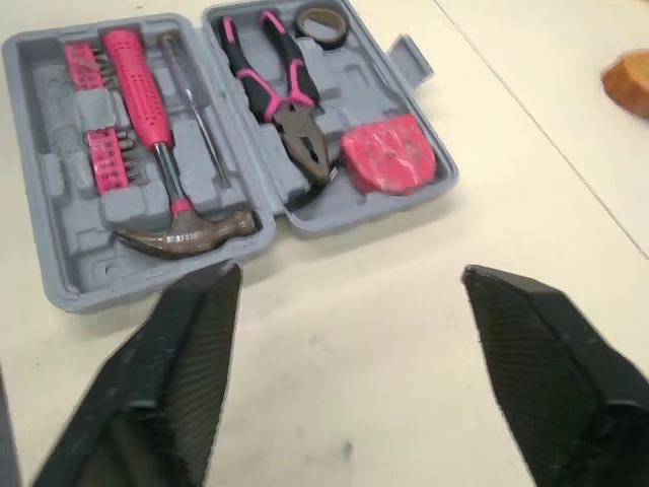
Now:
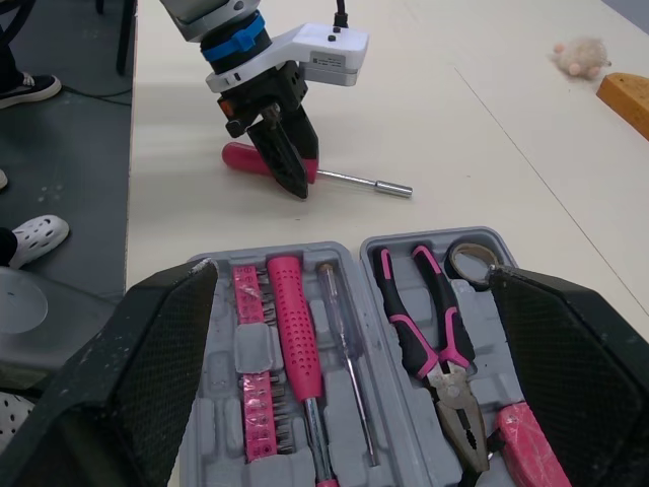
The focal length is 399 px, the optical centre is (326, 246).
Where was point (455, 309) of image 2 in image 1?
[300, 61]
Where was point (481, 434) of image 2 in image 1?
[323, 152]
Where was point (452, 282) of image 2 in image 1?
[298, 40]
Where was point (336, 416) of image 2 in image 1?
[185, 154]
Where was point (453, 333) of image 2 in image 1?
[297, 79]
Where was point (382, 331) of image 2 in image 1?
[227, 84]
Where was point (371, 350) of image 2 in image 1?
[215, 99]
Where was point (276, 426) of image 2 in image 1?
[126, 169]
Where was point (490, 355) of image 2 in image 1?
[337, 99]
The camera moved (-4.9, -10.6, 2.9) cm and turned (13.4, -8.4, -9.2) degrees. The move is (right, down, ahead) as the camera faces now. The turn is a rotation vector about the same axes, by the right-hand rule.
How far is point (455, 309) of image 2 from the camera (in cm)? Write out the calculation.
Match in image 1: (300, 61)
Lens distortion: small
Corrected for the turn = (300, 61) rotated by (-13.4, 8.4, 9.2) degrees = (379, 167)
Shift in y = 167 − 309 = -142 px
Pixels from centre = 167 − 246 = -79 px
Depth = (focal length × move down − pixels from centre × move ahead) / shift = (399 × (-10.6) − (-79) × 2.9) / (-142) = (-4229.4 − (-229.1)) / (-142) = -4000.3 / (-142) = 28.2 cm
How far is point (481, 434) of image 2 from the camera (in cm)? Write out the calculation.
Match in image 1: (323, 152)
Lens distortion: small
Corrected for the turn = (323, 152) rotated by (-13.4, 8.4, 9.2) degrees = (389, 252)
Shift in y = 252 − 434 = -182 px
Pixels from centre = 252 − 246 = 6 px
Depth = (focal length × move down − pixels from centre × move ahead) / shift = (399 × (-10.6) − 6 × 2.9) / (-182) = (-4229.4 − 17.4) / (-182) = -4246.8 / (-182) = 23.3 cm
